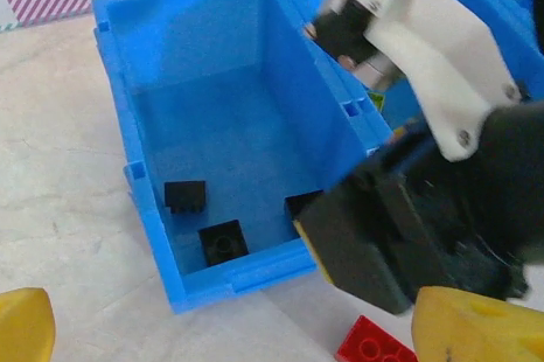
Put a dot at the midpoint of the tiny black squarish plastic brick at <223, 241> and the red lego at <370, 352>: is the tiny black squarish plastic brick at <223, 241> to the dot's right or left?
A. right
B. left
B
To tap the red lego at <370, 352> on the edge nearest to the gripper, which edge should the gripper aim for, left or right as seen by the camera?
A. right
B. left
B
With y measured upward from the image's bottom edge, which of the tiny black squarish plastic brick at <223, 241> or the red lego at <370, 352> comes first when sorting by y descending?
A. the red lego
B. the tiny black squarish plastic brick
B
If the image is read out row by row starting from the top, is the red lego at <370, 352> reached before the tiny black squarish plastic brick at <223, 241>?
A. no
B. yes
A
